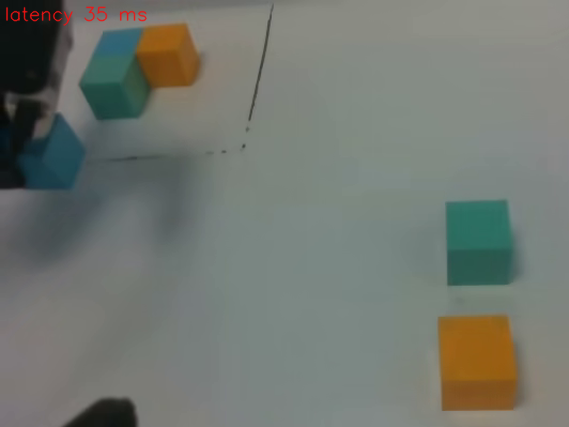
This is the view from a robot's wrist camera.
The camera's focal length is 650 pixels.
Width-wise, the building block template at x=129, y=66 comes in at 56mm.
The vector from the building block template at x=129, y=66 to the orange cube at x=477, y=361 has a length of 373mm.
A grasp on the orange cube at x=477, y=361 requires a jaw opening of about 40mm.
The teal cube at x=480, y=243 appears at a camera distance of 392mm.
